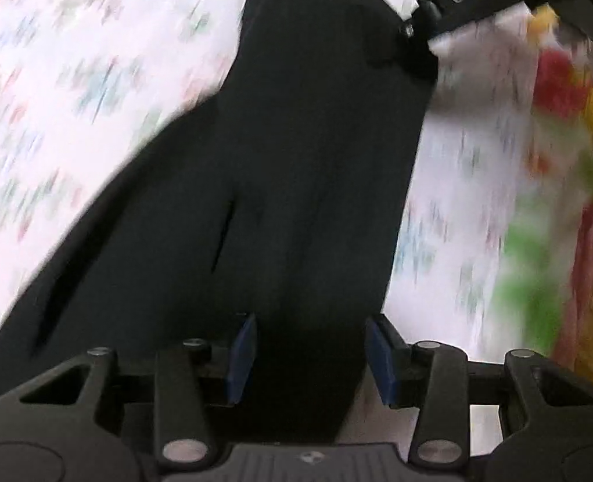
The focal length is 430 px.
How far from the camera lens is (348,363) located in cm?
20.0

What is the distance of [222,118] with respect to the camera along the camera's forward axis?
0.22 metres

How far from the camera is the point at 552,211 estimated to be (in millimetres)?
269

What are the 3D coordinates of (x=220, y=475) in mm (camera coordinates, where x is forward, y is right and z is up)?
(56, -11, -34)

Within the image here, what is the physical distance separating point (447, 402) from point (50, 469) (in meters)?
0.07

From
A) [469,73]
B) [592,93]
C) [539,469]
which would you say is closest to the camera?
[539,469]

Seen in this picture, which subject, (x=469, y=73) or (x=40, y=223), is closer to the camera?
(x=40, y=223)

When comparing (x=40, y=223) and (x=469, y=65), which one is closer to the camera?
(x=40, y=223)

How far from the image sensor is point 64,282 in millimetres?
184

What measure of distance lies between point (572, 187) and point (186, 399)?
316 mm

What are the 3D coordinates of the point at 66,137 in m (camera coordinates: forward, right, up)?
(0.217, -0.133, 0.057)

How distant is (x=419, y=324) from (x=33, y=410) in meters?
0.20

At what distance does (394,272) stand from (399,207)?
0.04 metres

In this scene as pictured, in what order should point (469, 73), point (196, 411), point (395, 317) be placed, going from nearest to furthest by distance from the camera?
point (196, 411)
point (395, 317)
point (469, 73)

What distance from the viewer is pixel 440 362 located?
93 mm

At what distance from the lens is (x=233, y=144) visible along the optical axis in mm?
215

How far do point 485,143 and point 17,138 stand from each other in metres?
0.30

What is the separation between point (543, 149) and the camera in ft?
0.91

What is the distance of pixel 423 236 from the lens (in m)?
0.25

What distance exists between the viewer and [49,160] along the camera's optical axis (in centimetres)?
21.2

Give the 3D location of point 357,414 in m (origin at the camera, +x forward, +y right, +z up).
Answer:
(0.197, 0.029, -0.085)

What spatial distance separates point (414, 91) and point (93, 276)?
219 millimetres

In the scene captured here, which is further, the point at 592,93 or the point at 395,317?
the point at 592,93
